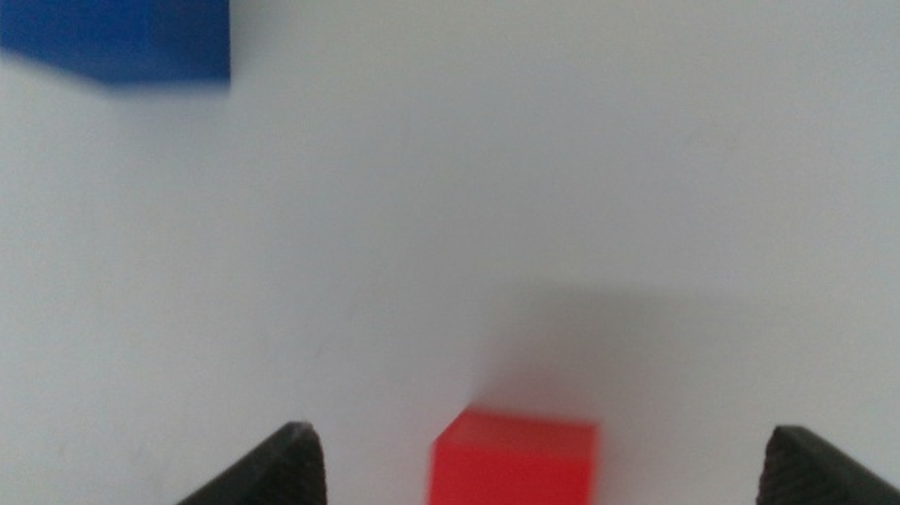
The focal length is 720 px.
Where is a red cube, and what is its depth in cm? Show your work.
Position in the image: (512, 461)
Opposite edges: (431, 487), (589, 504)
Size in the image = √((589 - 431)² + (504 - 487)²) = 159 px
True size ≈ 4.5 cm
Distance from the camera = focal length × true size / size in the image = 720 × 4.5 / 159 = 20.4 cm
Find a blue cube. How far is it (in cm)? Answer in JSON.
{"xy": [124, 42], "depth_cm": 21.8}
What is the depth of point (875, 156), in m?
0.240
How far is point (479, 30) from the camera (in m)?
0.253
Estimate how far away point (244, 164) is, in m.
0.267
